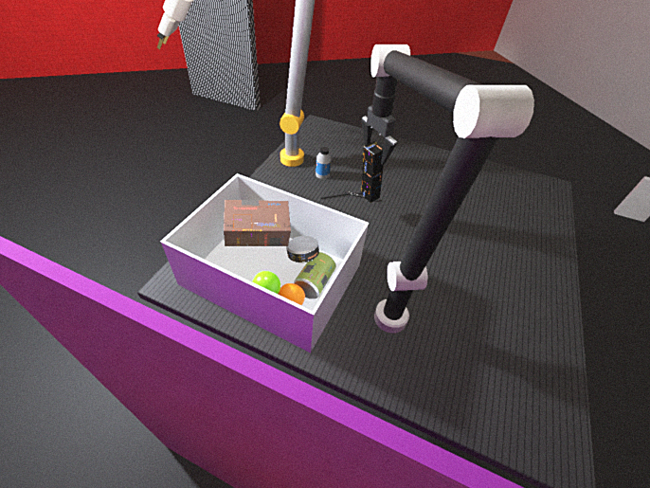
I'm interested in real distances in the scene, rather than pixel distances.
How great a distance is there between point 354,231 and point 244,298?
1.079 feet

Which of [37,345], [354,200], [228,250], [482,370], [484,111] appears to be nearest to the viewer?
[484,111]

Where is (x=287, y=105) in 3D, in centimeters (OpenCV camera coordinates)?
(-12.6, -45.9, 116.8)

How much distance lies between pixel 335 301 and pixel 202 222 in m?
0.404

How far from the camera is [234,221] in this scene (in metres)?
0.850

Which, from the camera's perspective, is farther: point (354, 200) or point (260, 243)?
point (354, 200)

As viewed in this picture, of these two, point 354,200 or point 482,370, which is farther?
point 354,200

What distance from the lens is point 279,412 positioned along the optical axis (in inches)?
15.87

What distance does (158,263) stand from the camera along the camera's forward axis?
1.986 metres

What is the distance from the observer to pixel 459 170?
504 mm

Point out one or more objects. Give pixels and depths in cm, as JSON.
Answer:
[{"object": "bottle", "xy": [323, 163], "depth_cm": 123.1}, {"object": "box", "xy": [371, 171], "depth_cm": 100.8}, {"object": "can", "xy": [315, 275], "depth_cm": 89.1}]

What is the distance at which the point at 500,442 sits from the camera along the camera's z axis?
73.4cm

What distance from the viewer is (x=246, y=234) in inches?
33.61

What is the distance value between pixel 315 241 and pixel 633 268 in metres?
2.268

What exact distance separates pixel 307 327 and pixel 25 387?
1.531 m

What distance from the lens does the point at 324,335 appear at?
863 mm

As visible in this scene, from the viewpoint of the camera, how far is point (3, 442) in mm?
1349

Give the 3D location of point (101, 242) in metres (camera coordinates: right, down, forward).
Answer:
(-1.339, -0.011, 2.065)
